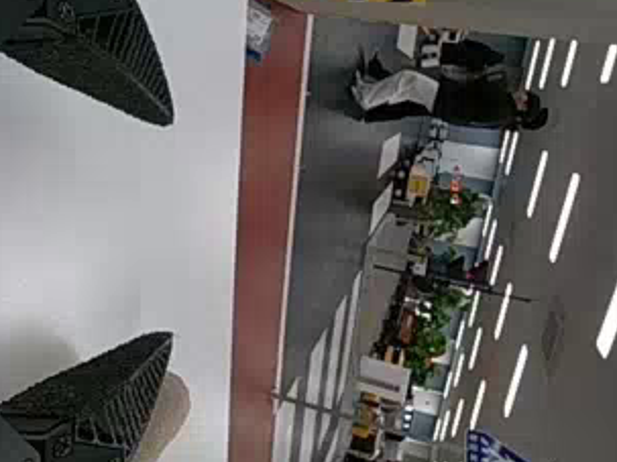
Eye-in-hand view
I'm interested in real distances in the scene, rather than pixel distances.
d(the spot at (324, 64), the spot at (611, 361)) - 349 cm
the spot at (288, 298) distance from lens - 355 cm
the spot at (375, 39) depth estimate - 483 cm
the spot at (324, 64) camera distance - 329 cm
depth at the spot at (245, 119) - 226 cm
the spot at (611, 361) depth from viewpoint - 362 cm
